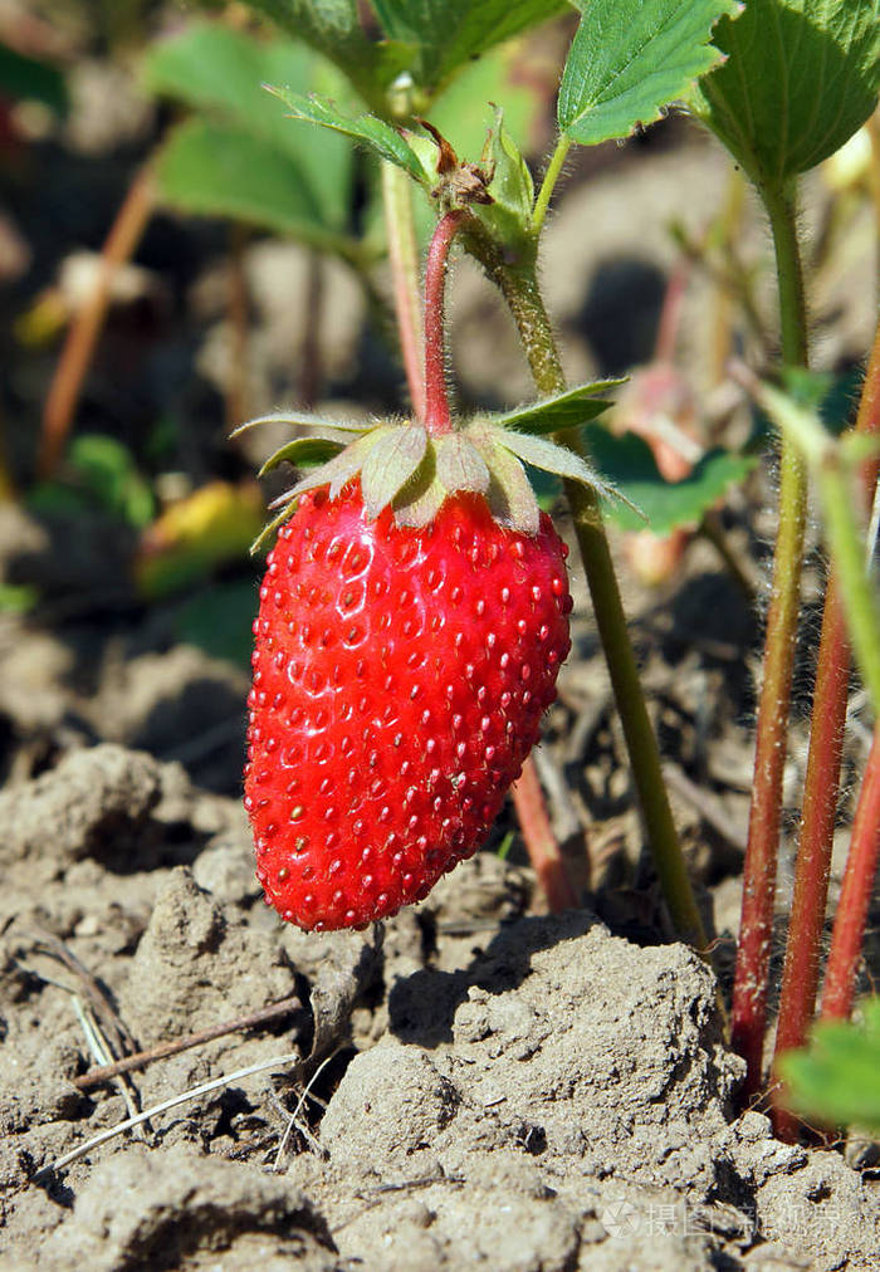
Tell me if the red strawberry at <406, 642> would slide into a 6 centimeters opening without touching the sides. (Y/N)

Y

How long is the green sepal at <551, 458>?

close to 1.7 centimeters

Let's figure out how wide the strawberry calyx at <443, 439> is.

Approximately 3.7 centimeters.

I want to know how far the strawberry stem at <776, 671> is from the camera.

About 21.2 centimeters.

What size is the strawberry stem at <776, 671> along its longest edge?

Somewhere around 9.5 centimeters.

